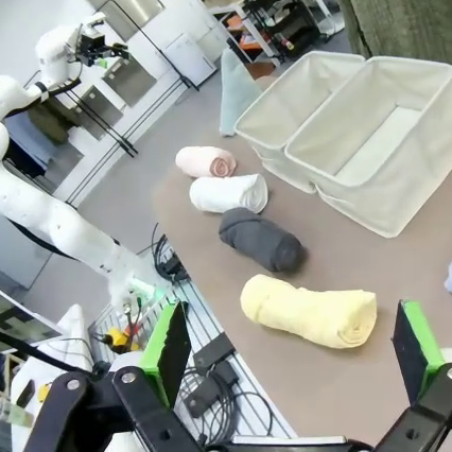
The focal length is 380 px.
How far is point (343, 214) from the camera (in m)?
0.71
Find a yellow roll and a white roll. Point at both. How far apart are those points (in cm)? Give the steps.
Yellow roll: at (337, 319), depth: about 49.8 cm
White roll: at (212, 194), depth: about 87.6 cm
Offset in the image plane: about 29.6 cm
Depth offset = 87.6 - 49.8 = 37.8 cm
Straight-line distance = sqrt(offset in the image plane^2 + depth offset^2) = sqrt(29.6^2 + 37.8^2) = 48.0 cm
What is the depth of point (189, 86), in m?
4.38
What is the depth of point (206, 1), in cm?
336.0
